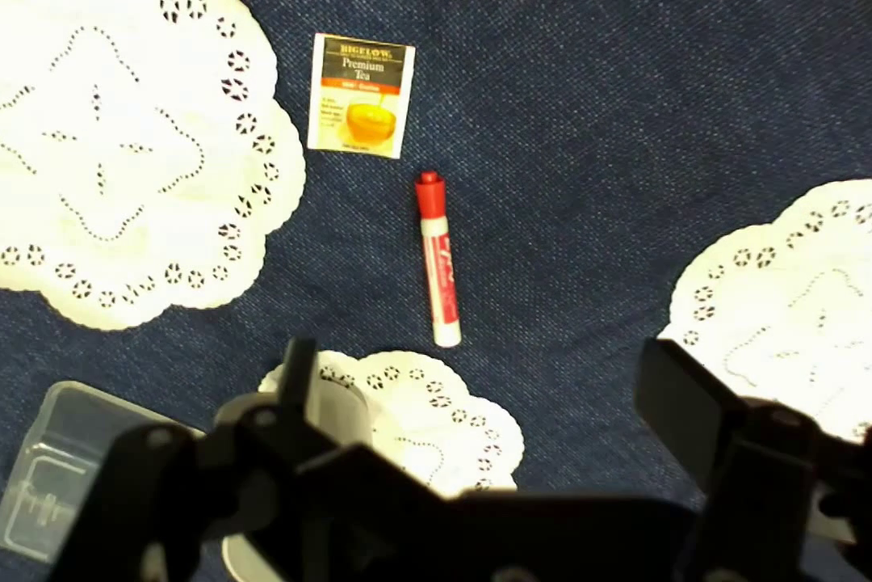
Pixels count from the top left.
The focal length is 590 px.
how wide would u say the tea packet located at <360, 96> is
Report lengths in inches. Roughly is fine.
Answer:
2 in
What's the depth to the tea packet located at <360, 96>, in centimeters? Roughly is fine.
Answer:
35 cm
